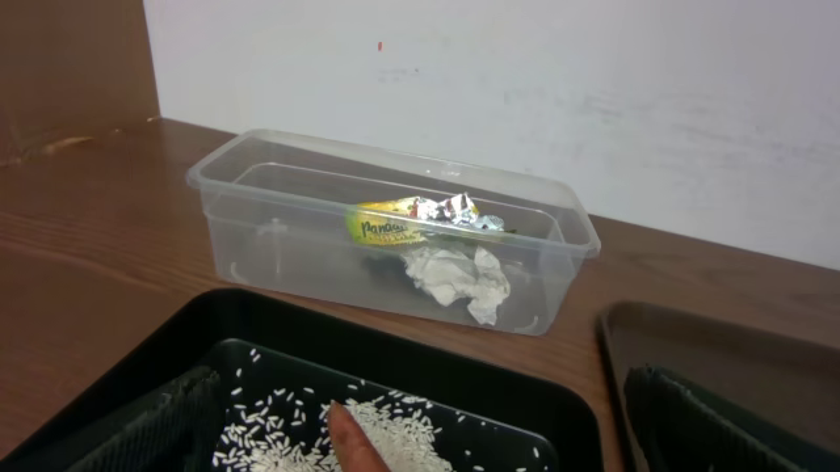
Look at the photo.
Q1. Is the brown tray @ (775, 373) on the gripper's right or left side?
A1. Right.

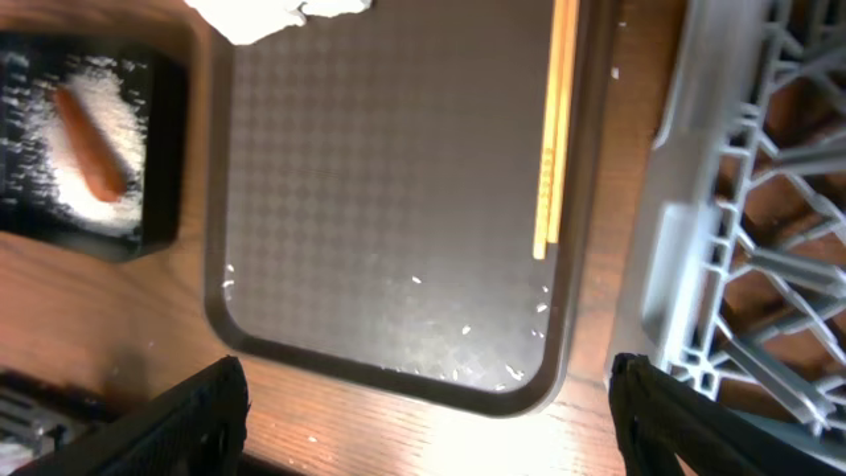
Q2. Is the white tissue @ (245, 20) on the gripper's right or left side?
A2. Left.

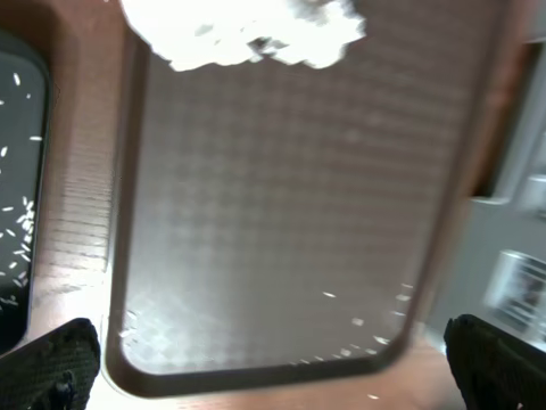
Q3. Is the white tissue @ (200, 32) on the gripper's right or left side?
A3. Left.

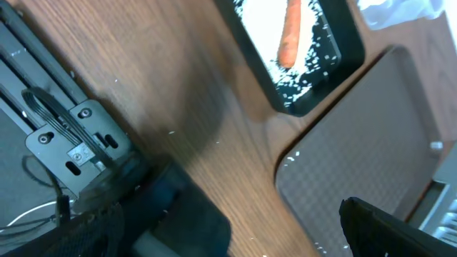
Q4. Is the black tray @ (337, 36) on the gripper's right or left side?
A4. Right.

